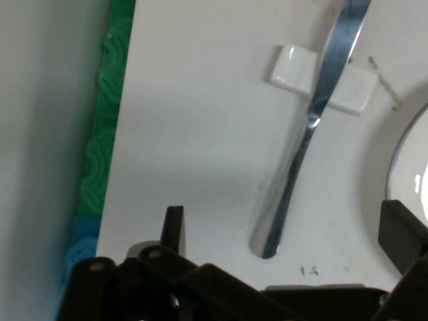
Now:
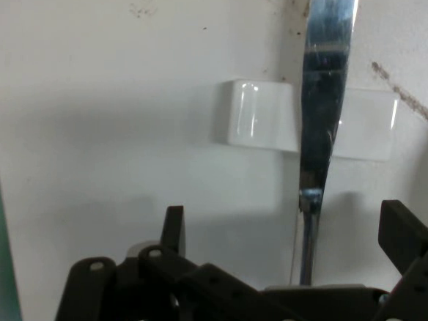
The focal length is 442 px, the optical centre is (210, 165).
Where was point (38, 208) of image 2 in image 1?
[142, 93]
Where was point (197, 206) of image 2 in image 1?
[239, 117]
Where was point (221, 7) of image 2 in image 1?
[289, 1]
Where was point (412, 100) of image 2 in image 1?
[387, 85]
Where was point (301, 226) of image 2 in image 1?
[299, 144]
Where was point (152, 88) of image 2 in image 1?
[234, 38]
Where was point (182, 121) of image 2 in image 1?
[246, 63]
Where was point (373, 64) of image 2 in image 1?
[369, 57]
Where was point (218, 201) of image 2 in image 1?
[253, 118]
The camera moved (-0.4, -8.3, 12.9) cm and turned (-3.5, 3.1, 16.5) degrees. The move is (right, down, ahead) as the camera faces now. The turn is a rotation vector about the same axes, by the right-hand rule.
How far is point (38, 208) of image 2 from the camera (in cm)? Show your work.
Match in image 1: (142, 93)
Lens distortion: small
With the camera's turn undone = (142, 93) rotated by (3.5, -3.1, -16.5) degrees = (95, 91)
Disparity in y = 91 - 208 = -117 px
Pixels from centre = 91 - 165 = -74 px
Depth = (focal length · move down - pixels from centre · move ahead) / disparity = (442 · (-8.3) - (-74) · 12.9) / (-117) = (-3668.6 - (-954.6)) / (-117) = -2714 / (-117) = 23.2 cm
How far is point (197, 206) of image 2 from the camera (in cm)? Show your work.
Match in image 1: (239, 117)
Lens distortion: small
With the camera's turn undone = (239, 117) rotated by (3.5, -3.1, -16.5) degrees = (197, 87)
Disparity in y = 87 - 206 = -119 px
Pixels from centre = 87 - 165 = -78 px
Depth = (focal length · move down - pixels from centre · move ahead) / disparity = (442 · (-8.3) - (-78) · 12.9) / (-119) = (-3668.6 - (-1006.2)) / (-119) = -2662.4 / (-119) = 22.4 cm
